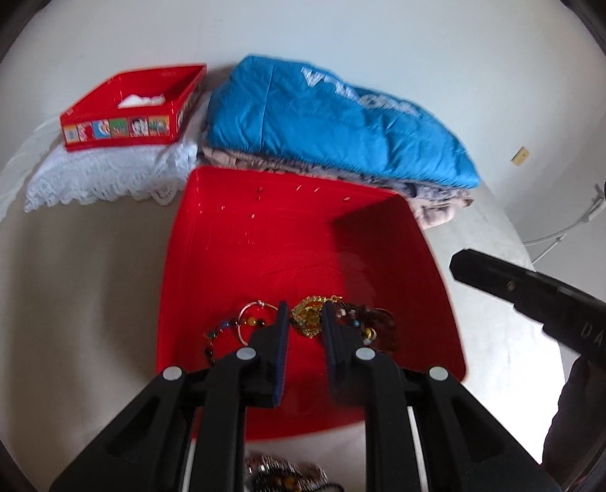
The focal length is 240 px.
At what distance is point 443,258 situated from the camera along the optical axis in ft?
1.106

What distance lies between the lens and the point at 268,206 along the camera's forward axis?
0.273 metres

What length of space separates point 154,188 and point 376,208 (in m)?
0.283

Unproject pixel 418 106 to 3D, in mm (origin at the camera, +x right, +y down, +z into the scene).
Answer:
(236, -290, 394)

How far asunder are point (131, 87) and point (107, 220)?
391mm

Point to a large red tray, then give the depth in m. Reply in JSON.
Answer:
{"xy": [265, 248], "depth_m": 0.262}

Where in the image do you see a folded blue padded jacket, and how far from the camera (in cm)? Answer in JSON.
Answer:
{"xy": [328, 123], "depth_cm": 28.2}

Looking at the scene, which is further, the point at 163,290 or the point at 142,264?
the point at 142,264

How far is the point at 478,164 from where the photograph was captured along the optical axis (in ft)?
2.231

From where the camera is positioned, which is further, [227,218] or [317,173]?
[317,173]

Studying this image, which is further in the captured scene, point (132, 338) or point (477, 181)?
point (477, 181)

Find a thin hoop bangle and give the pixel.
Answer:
[254,321]

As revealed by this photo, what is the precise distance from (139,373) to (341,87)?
0.465 m

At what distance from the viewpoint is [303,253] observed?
0.273 metres

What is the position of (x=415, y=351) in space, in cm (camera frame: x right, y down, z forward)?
(12.6, 11.7, 22.9)

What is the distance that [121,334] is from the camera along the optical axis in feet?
0.531

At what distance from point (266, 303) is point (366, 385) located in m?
0.167

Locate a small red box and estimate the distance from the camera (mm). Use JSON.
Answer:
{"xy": [124, 129], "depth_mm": 246}

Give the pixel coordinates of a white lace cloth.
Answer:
(108, 174)

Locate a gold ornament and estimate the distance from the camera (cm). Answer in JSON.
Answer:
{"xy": [309, 317], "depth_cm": 12.3}

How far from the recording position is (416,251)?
252mm

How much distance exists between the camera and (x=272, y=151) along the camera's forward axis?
0.921ft

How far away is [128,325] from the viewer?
0.169 meters
